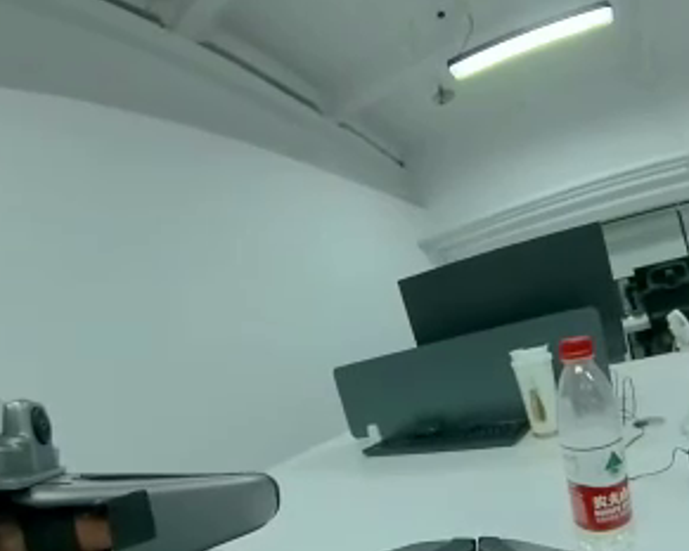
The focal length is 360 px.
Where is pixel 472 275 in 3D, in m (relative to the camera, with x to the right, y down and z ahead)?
(0.342, -0.008, 0.952)

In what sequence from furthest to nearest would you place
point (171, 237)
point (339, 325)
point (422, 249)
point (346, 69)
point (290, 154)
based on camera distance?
point (422, 249) → point (346, 69) → point (290, 154) → point (339, 325) → point (171, 237)

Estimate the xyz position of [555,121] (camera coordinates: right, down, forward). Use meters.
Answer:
(1.844, -1.571, 2.986)

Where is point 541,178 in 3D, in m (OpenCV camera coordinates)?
(1.747, -0.995, 3.047)

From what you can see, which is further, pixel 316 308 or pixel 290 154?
pixel 290 154

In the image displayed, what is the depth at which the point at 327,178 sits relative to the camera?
2925 millimetres

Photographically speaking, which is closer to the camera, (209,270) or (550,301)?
(550,301)

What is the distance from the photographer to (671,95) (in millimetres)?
2276

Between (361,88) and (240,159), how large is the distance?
4.447ft

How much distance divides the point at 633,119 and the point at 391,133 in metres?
2.358

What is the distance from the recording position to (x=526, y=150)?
3156 mm

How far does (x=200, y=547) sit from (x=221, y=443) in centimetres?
173.2

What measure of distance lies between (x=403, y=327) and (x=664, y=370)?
223.5 cm

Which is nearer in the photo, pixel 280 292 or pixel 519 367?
pixel 519 367

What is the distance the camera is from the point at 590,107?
9.080 feet

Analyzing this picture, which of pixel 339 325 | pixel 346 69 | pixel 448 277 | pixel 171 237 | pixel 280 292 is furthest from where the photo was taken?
pixel 346 69

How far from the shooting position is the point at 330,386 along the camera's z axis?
86.34 inches

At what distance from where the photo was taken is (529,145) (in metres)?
3.143

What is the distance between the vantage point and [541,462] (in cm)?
49.7

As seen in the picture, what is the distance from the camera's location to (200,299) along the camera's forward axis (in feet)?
6.101

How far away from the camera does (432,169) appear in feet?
12.483

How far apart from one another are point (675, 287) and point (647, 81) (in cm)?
204.2

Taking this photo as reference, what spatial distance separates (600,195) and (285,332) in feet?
9.269
